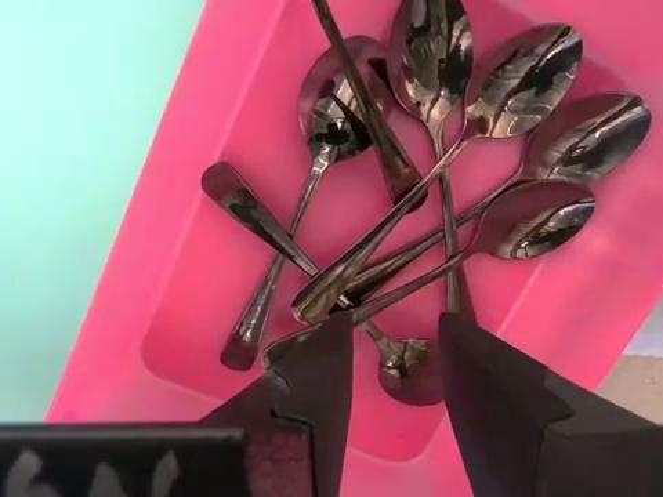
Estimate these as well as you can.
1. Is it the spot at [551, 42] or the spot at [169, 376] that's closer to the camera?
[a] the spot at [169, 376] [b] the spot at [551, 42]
[b] the spot at [551, 42]
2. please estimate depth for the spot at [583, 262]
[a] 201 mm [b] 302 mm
[a] 201 mm
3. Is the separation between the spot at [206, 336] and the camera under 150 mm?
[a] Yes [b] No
[b] No
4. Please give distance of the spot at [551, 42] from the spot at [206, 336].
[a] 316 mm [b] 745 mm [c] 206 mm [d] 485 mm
[c] 206 mm
